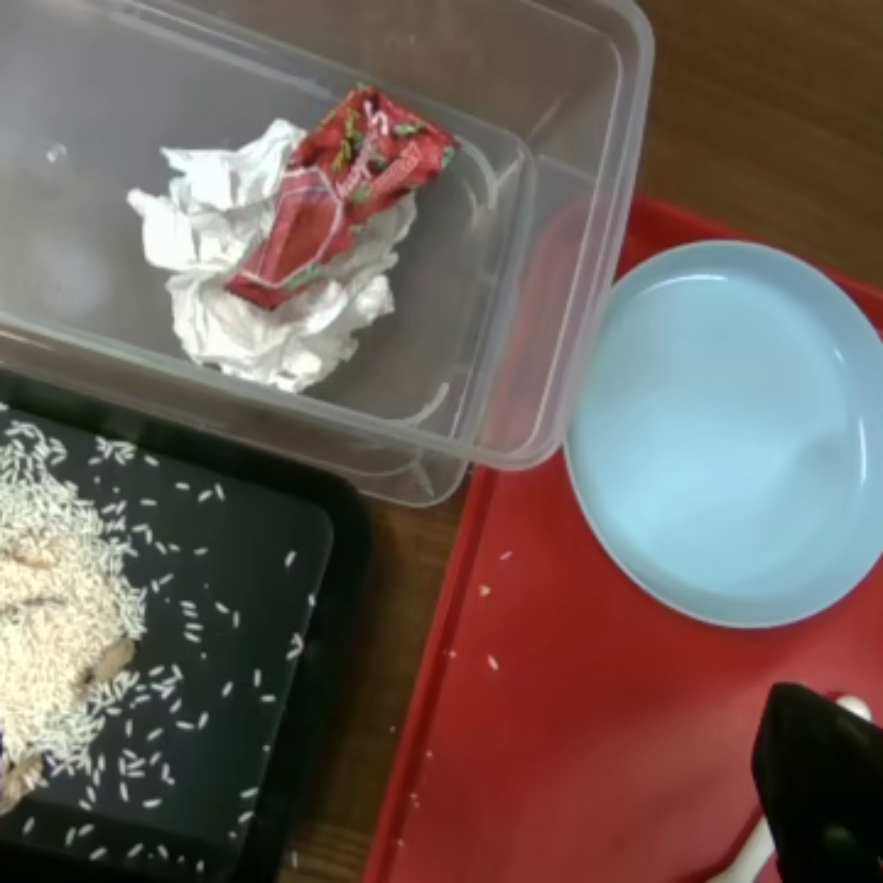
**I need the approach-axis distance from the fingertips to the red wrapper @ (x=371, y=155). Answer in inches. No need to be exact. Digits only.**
12

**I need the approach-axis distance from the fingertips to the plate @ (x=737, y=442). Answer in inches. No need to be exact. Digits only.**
11

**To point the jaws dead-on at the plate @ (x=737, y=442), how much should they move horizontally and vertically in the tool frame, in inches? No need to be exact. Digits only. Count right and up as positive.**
[+7, -4]

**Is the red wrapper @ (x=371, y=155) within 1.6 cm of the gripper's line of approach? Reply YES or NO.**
NO

